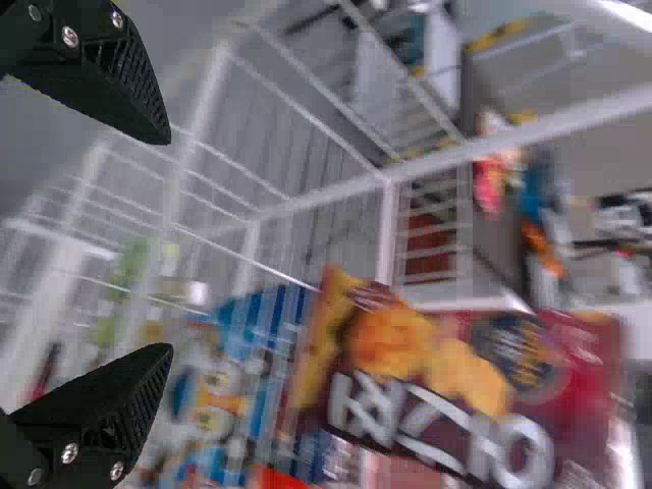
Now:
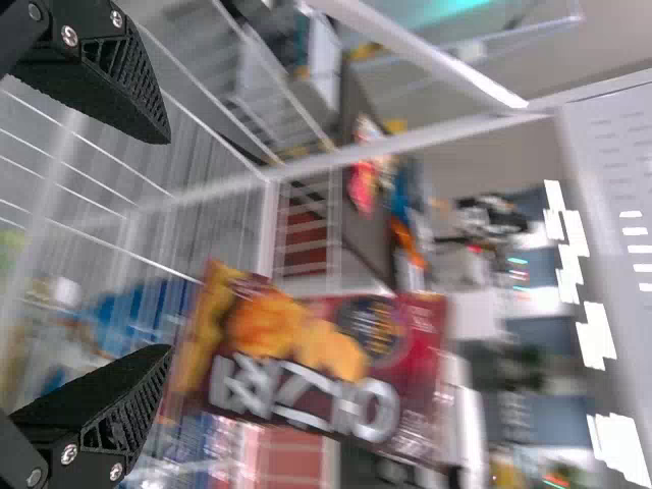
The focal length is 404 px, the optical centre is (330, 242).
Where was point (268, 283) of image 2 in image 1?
[389, 293]
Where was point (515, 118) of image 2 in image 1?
out of view
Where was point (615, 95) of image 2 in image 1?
out of view
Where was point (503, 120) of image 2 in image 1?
out of view
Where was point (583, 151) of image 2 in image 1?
out of view
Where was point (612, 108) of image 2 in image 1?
out of view
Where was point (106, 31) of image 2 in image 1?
on the gripper
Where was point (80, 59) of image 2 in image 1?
on the gripper
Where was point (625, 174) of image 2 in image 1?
out of view
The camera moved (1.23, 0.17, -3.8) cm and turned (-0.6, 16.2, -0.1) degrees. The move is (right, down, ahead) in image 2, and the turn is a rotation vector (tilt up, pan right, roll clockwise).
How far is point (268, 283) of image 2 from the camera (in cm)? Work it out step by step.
Match in image 1: (389, 293)
Lens distortion: small
With the camera's turn undone = (389, 293) rotated by (0.6, -16.2, 0.1) degrees = (274, 289)
Parallax in x = 274 − 268 = 6 px, too small to triangulate
Estimated depth ≈ 38.3 cm
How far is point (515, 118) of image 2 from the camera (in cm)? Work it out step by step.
Match in image 1: out of view, so can't triangulate
Estimated depth ≈ 40.7 cm
